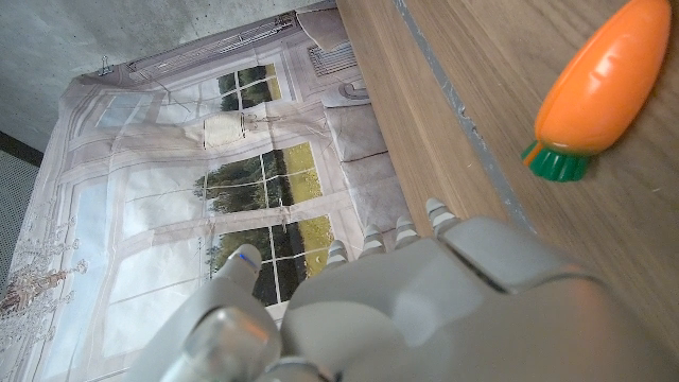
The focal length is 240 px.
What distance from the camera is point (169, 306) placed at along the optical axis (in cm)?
39.9

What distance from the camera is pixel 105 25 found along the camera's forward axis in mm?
849

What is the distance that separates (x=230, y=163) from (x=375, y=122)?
0.385m

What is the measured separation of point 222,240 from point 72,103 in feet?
2.203

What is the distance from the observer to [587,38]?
0.484 feet

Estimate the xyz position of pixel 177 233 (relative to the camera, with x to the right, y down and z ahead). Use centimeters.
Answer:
(-30.5, 6.6, 45.9)

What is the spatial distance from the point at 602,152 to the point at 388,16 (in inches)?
15.13

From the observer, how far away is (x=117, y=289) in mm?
423

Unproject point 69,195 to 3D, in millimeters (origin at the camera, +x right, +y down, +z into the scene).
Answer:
(-606, -3, 540)

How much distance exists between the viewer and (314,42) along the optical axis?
78.1 cm

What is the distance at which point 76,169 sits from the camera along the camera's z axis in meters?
0.567

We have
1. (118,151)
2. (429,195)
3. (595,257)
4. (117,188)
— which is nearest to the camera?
(595,257)

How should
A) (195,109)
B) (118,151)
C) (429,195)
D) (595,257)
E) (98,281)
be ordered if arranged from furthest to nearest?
(195,109), (118,151), (98,281), (429,195), (595,257)

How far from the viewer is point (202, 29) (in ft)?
3.021

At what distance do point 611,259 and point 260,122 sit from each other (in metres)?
0.668

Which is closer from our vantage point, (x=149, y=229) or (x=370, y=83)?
(x=149, y=229)

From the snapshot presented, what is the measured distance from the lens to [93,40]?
2.864ft

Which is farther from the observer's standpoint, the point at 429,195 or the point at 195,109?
the point at 195,109

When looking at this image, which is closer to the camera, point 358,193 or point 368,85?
point 358,193

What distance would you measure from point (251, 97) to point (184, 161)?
27.0 cm

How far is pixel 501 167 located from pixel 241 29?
3.039 feet

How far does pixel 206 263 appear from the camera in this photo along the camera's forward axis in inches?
17.06

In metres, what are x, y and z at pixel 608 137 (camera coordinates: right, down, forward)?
(0.152, -0.030, 0.131)
